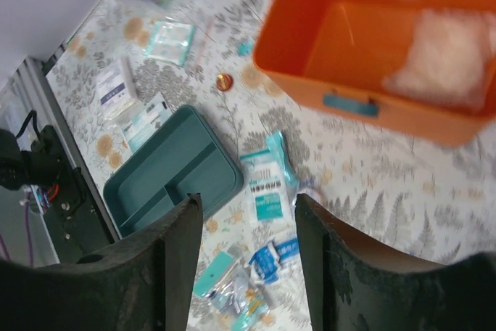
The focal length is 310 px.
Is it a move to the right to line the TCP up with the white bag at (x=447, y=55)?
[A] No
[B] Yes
B
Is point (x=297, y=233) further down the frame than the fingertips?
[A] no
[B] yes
B
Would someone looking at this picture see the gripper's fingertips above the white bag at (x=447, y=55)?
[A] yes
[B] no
B
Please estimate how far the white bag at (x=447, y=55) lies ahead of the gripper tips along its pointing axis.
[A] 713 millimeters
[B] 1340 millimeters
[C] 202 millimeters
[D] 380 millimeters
C
